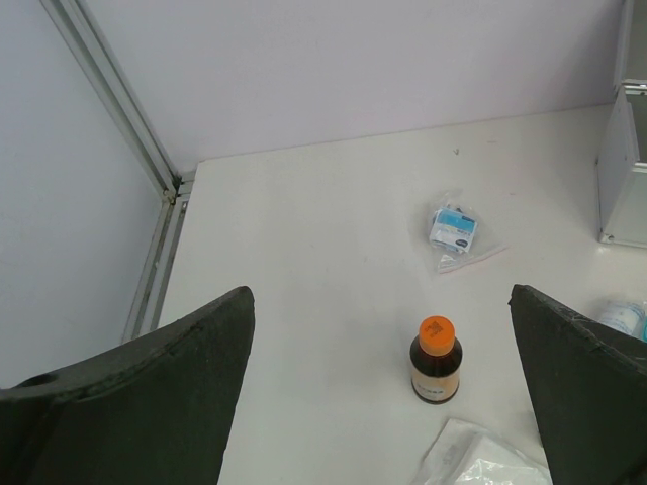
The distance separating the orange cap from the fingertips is 203 mm.
